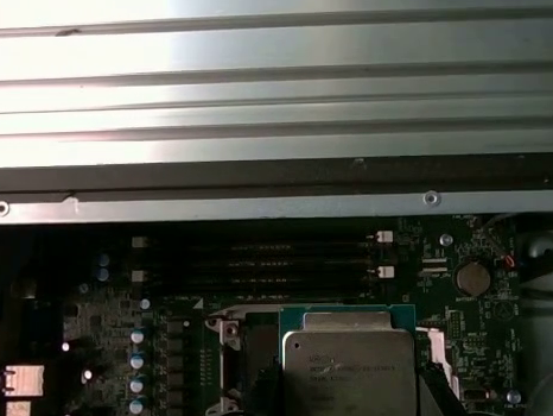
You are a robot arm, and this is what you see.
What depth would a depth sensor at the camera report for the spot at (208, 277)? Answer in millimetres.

The camera sees the spot at (208, 277) at a depth of 301mm.

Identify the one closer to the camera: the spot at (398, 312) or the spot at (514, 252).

Of the two, the spot at (398, 312) and the spot at (514, 252), the one nearest the camera is the spot at (398, 312).

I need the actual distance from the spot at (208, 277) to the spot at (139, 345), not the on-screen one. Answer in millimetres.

Measured in 3D, the distance from the spot at (208, 277) to the spot at (139, 345) is 59mm.

